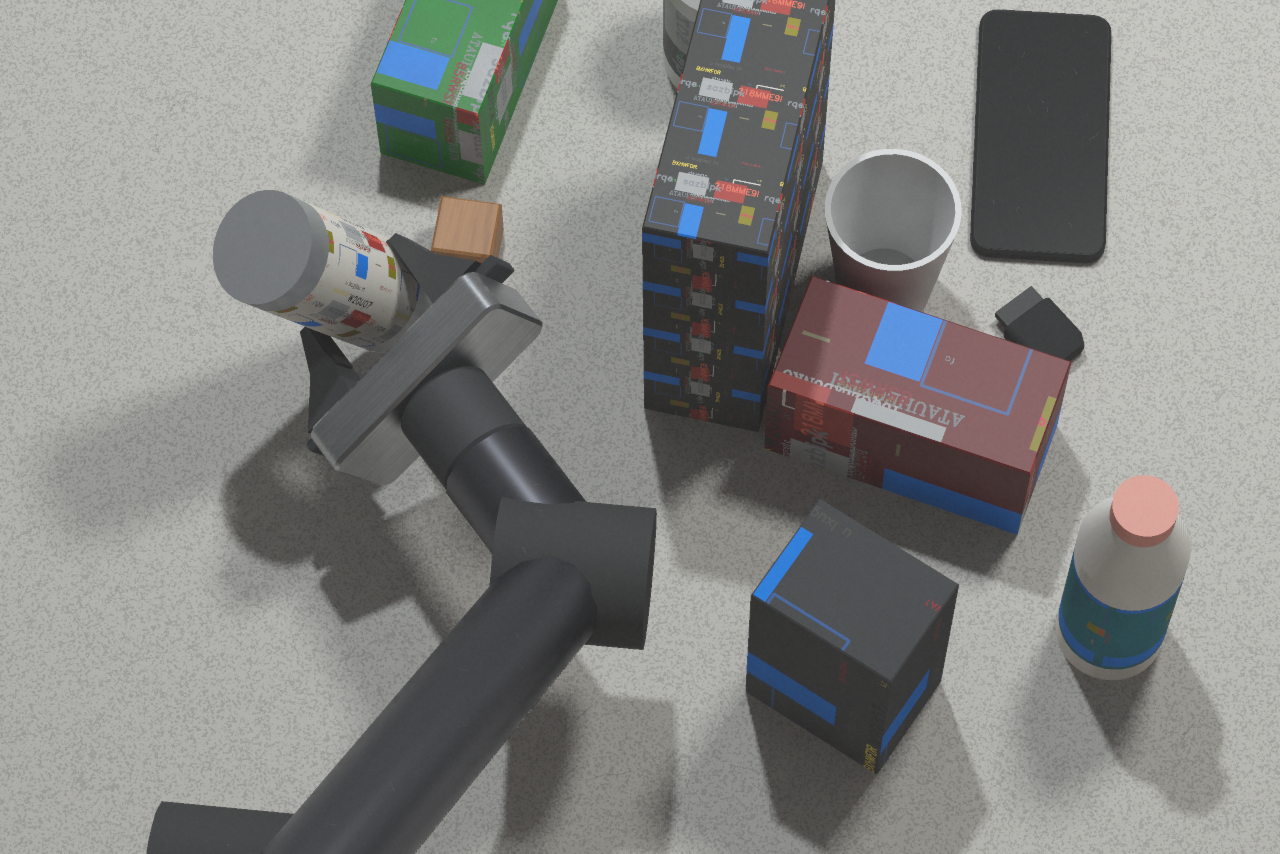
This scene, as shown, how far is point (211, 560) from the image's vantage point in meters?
1.93

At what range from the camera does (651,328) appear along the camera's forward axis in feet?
6.16

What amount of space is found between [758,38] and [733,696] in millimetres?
321

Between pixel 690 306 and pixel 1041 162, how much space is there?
0.847 ft

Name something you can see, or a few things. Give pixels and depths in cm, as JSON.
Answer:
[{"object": "cup", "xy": [892, 225], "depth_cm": 197.8}, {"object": "bottle", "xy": [316, 270], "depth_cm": 181.7}]

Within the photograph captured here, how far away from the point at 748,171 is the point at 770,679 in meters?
0.25

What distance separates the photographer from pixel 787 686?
1859mm

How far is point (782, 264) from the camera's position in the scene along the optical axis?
6.169ft

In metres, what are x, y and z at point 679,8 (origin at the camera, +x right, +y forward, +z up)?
(0.020, 1.960, 0.208)

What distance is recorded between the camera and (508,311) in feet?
6.02

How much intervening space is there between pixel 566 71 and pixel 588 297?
0.13 metres

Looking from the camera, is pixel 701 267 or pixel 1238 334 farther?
pixel 1238 334

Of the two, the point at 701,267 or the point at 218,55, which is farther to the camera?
the point at 218,55

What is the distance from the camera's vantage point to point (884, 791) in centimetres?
188.4

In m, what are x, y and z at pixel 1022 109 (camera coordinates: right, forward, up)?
(0.197, 2.023, 0.163)

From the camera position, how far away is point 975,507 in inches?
75.78

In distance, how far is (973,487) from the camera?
6.248 feet
